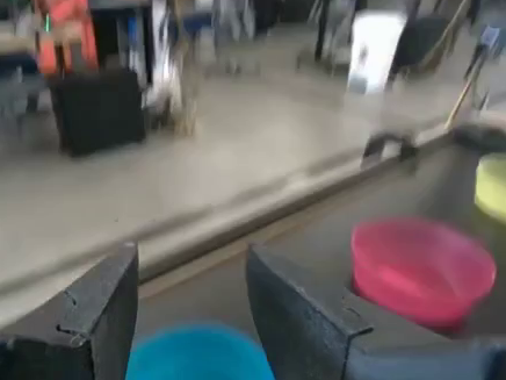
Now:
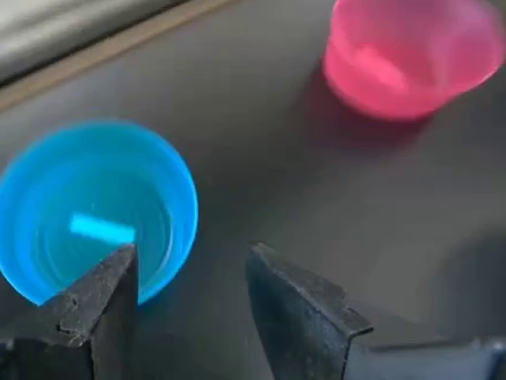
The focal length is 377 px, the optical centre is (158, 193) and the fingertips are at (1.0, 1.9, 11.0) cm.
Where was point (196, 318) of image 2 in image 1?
out of view
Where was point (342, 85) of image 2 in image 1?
[370, 291]
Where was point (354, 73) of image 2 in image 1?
[378, 283]
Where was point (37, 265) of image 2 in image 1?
out of view
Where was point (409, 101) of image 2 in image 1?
[433, 304]
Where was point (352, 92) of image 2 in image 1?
[378, 296]
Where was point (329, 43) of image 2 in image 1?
[355, 262]
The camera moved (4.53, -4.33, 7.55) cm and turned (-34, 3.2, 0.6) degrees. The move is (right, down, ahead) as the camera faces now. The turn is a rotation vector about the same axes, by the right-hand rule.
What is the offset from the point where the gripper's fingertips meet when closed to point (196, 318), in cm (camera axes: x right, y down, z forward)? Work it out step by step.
Match in image 1: out of view, so can't triangulate
Estimated depth ≈ 22.7 cm
Right of the camera = (x − centre x) × depth / focal length = (196 − 158) × 22.7 / 377 = 2.3 cm
Down from the camera = (y − centre y) × depth / focal length = (318 − 193) × 22.7 / 377 = 7.5 cm
From the fingertips = (right, down, depth) − fingertips = (2.3, 7.5, 22.7) − (1.0, 1.9, 11.0) = (1.3, 5.6, 11.7) cm
Would the fingertips close on that exact spot? no
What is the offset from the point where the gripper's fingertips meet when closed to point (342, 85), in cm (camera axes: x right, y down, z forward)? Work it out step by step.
Match in image 1: (370, 291)
Lens distortion: small, but the shift is too small to rely on once the turn is undone
Estimated depth ≈ 28.6 cm
Right of the camera = (x − centre x) × depth / focal length = (342 − 158) × 28.6 / 377 = 14.0 cm
Down from the camera = (y − centre y) × depth / focal length = (85 − 193) × 28.6 / 377 = -8.2 cm
From the fingertips = (right, down, depth) − fingertips = (14.0, -8.2, 28.6) − (1.0, 1.9, 11.0) = (13.0, -10.1, 17.6) cm
Would the fingertips close on that exact spot? no
